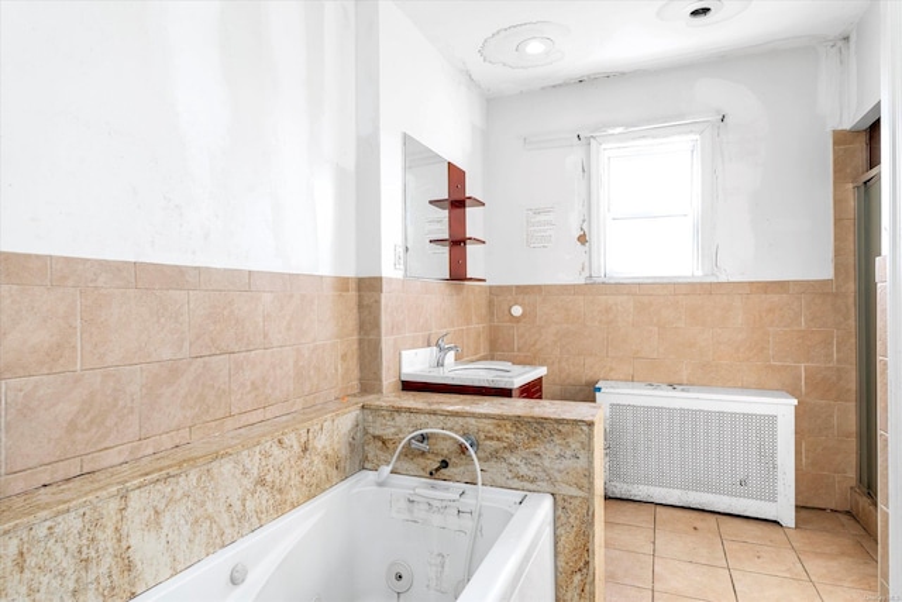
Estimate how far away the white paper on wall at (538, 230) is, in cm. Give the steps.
Edges: (540, 207), (540, 248)
True span ~ 29.2 cm
Span in the image = 248 - 207 = 41 px
Focal length ~ 520 px
Depth = focal length * true span / span in the image = 520 * 29.2 / 41 = 370.3 cm
